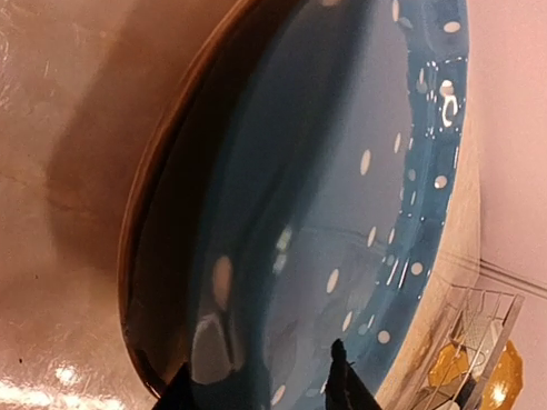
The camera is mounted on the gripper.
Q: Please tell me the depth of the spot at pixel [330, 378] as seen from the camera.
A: About 9 cm
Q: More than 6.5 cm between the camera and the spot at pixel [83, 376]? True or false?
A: True
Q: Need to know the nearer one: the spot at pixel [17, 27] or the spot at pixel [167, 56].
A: The spot at pixel [17, 27]
